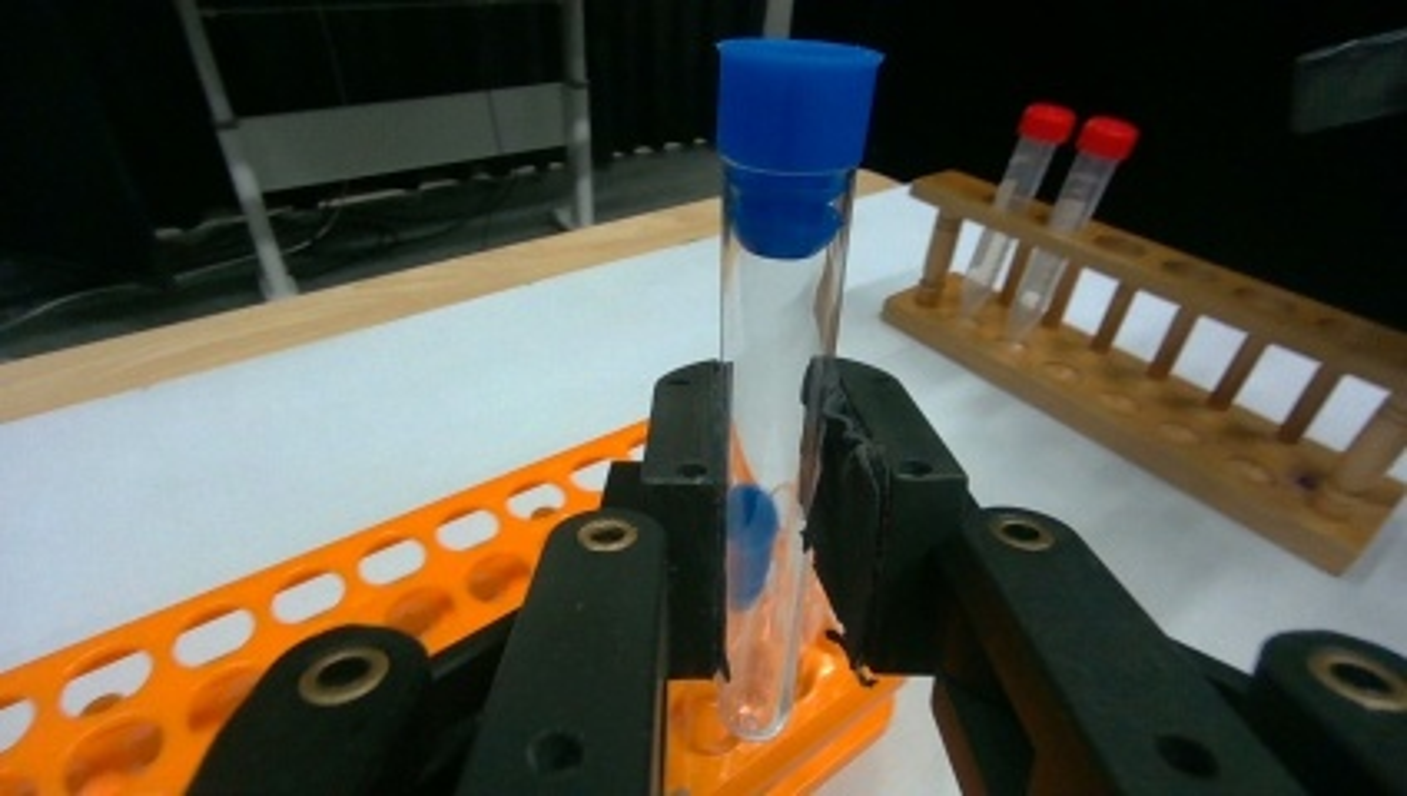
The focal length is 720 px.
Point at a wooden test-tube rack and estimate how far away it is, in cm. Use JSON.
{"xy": [1312, 495], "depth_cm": 29.3}
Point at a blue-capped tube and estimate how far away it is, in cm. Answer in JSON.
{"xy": [798, 84], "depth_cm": 5.7}
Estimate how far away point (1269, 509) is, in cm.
29.4
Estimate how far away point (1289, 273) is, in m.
0.834
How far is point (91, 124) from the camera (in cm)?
121.2
